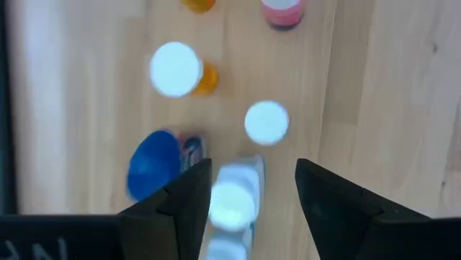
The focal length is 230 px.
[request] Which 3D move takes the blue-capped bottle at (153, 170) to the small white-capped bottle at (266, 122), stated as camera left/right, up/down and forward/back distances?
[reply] 8.9 centimetres to the right, 3.7 centimetres up and 0.4 centimetres back
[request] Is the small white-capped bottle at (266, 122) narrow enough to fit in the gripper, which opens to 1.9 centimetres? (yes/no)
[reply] no
